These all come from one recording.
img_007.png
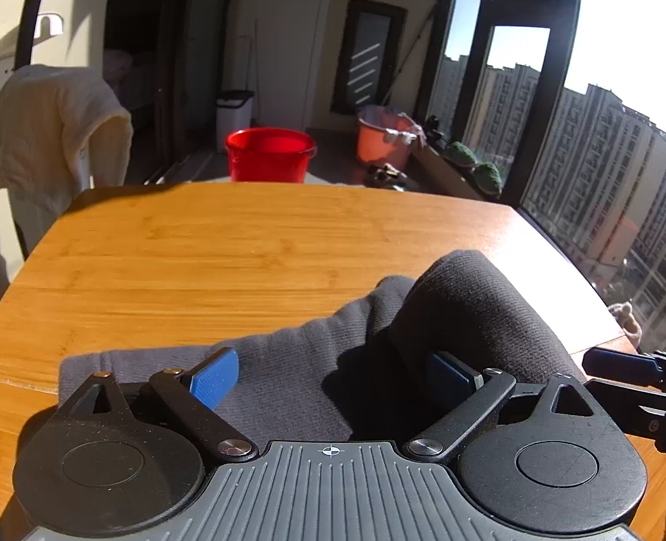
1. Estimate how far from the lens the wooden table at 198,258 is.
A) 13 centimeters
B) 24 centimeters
B)
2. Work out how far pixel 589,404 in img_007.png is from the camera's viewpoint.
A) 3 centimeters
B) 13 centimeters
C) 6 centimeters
C)
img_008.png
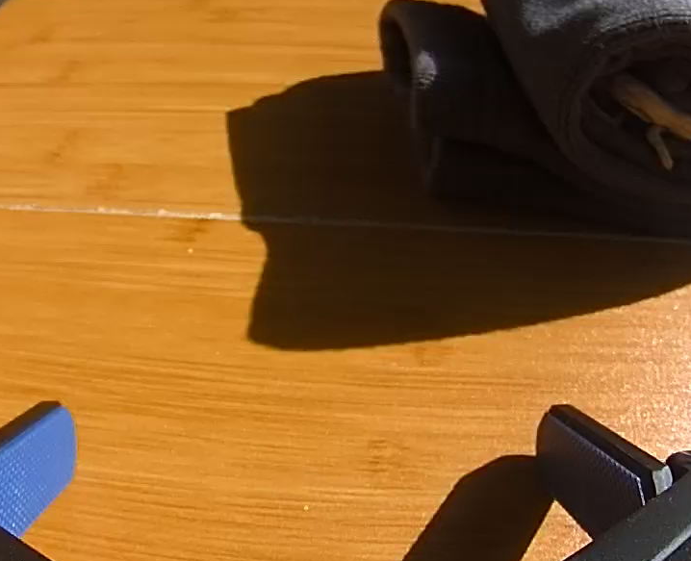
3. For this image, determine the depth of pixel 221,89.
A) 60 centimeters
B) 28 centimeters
B)
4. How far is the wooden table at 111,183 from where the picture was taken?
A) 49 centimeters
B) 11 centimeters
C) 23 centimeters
C)
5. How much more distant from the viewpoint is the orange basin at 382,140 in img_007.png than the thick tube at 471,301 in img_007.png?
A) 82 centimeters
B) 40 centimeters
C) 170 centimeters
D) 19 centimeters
C)
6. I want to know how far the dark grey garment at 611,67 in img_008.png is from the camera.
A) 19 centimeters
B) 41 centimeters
A)
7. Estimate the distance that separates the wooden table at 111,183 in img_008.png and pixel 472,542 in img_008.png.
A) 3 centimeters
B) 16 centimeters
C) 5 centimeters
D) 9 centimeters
B)
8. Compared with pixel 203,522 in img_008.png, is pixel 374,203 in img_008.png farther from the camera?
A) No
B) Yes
B)
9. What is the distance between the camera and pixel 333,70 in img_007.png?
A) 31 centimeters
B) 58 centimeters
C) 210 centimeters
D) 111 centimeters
C)
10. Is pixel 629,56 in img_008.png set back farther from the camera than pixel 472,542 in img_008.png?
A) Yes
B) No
A)
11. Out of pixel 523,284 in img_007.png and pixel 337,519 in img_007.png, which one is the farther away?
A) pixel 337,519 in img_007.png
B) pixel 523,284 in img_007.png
B)
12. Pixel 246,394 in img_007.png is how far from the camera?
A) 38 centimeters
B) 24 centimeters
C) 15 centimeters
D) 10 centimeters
C)
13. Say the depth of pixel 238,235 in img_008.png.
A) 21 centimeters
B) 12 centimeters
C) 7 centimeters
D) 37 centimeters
A)
